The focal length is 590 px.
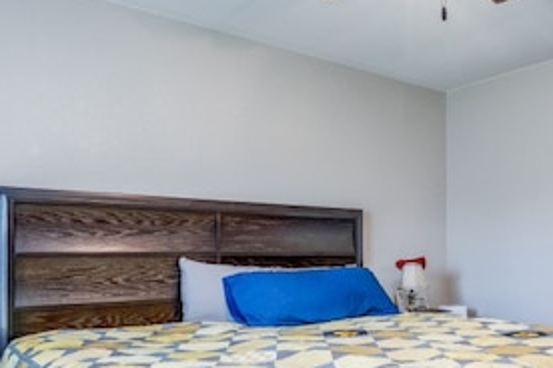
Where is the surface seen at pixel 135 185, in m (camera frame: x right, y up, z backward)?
(-0.67, -0.02, -3.24)

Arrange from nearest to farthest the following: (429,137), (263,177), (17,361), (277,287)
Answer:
1. (17,361)
2. (277,287)
3. (263,177)
4. (429,137)

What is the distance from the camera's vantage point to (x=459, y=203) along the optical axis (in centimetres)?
428

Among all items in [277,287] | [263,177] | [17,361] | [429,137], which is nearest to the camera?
[17,361]

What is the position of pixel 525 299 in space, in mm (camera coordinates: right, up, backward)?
(1659, -764, -3666)

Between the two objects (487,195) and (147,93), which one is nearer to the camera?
(147,93)

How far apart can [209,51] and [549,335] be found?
2363 mm

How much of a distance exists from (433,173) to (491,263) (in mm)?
824

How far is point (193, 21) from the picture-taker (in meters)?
3.44

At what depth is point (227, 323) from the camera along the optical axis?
2977 millimetres

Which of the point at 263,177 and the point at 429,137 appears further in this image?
the point at 429,137

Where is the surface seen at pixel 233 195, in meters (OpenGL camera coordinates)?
(-0.22, -0.07, -3.52)

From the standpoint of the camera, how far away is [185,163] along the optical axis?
3393 millimetres

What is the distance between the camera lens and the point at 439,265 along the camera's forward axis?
4.29 m

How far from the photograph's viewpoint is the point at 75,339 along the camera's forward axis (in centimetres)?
255

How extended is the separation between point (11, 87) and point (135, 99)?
530mm

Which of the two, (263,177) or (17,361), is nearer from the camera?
(17,361)

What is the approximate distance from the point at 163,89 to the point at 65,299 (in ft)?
3.83

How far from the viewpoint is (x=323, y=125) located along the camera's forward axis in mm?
3882

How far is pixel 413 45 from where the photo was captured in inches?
140

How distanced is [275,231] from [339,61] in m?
1.21

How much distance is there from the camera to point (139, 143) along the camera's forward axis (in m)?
3.27

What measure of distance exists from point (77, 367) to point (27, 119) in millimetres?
1430
